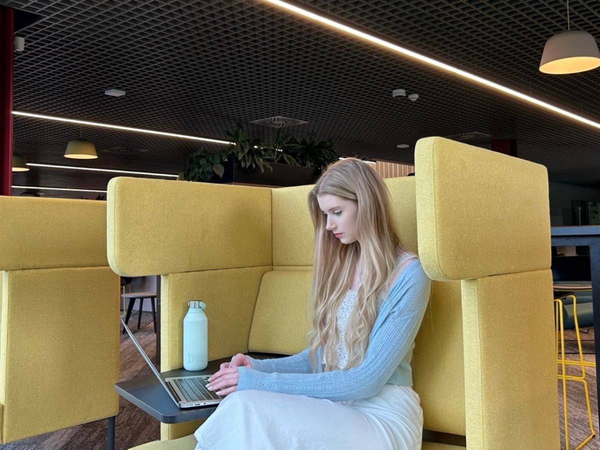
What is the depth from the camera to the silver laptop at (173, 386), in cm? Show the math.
Edges: (128, 336), (221, 398)
Actual size across the line of sight ≈ 31.6 cm
Size in the image = √((221 - 128)² + (398 - 336)²) = 112 px
Focal length ≈ 540 px
Distance from the camera = focal length × actual size / size in the image = 540 × 31.6 / 112 = 152.4 cm
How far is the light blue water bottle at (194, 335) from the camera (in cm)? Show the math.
Edges: (195, 300), (194, 371)
Actual size across the line of sight ≈ 23.7 cm
Size in the image = √((195 - 194)² + (371 - 300)²) = 71 px
Distance from the camera = focal length × actual size / size in the image = 540 × 23.7 / 71 = 180.3 cm
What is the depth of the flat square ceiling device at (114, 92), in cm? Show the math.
Edges: (104, 91), (125, 94)
Actual size across the line of sight ≈ 24.5 cm
Size in the image = √((125 - 104)² + (94 - 91)²) = 21 px
Distance from the camera = focal length × actual size / size in the image = 540 × 24.5 / 21 = 630.0 cm
